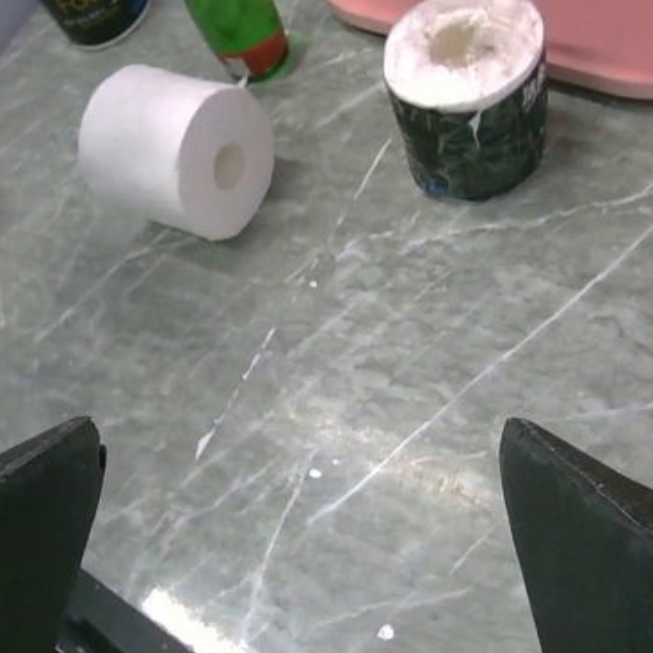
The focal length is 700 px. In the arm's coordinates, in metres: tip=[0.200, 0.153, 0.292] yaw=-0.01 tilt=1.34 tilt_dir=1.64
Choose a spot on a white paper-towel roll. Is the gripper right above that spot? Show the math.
White paper-towel roll: pixel (177, 148)
Where the gripper would land: (485, 591)
Error right in the image ≈ -0.165 m
Error up in the image ≈ 0.276 m
Image right, in the arm's axes = (cos(yaw), sin(yaw)) = (cos(-0.01), sin(-0.01)) = (1.000, -0.010)
Image up, in the arm's axes = (-sin(yaw), cos(yaw)) = (0.010, 1.000)
Move = error right * image right + error up * image up = -0.165 * (1.000, -0.010) + 0.276 * (0.010, 1.000) = (-0.162, 0.278) m
Target = tip + move = (0.200, 0.153) + (-0.162, 0.278) = (0.038, 0.431) m
Length of the move = sqrt((-0.162)^2 + 0.278^2) = 0.322 m
Lined up (within 0.02 m)? 0.322 >= 0.02, so no
